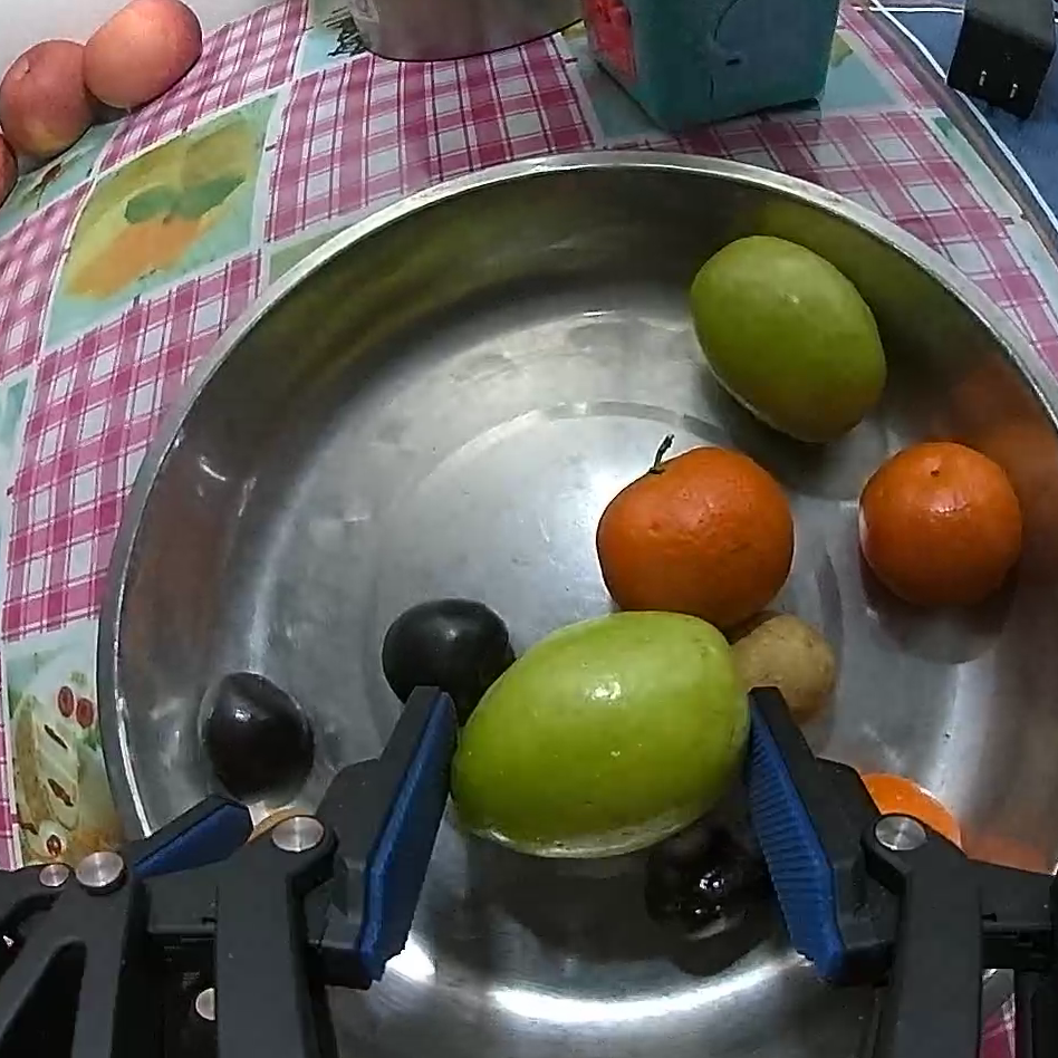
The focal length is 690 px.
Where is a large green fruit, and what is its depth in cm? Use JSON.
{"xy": [614, 730], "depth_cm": 9.5}
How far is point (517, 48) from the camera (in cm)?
23.2
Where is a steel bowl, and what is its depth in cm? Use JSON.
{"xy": [427, 413], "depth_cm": 17.6}
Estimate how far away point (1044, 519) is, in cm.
12.6
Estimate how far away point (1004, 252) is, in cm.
17.3
